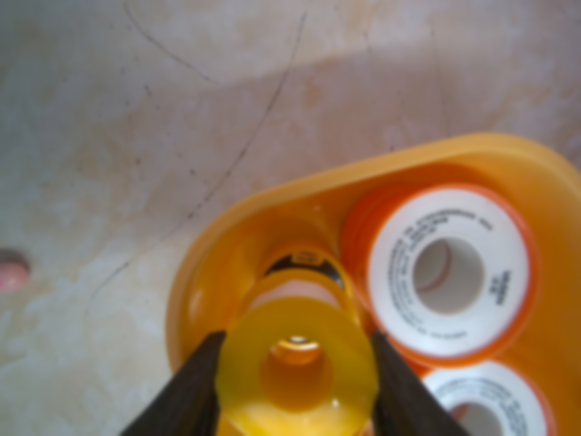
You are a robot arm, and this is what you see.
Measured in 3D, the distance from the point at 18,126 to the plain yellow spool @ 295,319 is 18.0 centimeters.
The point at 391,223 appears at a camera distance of 9.7 centimeters.
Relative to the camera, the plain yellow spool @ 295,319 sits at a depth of 8.2 centimeters.
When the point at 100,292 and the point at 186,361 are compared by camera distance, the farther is the point at 100,292.
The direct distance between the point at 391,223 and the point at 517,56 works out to 12.8 centimeters.
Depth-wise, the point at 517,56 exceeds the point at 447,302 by 2.9 centimeters.
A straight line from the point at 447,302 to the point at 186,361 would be 10.3 centimeters long.
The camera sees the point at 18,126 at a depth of 13.4 centimeters.
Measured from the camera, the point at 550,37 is 13.2 centimeters away.
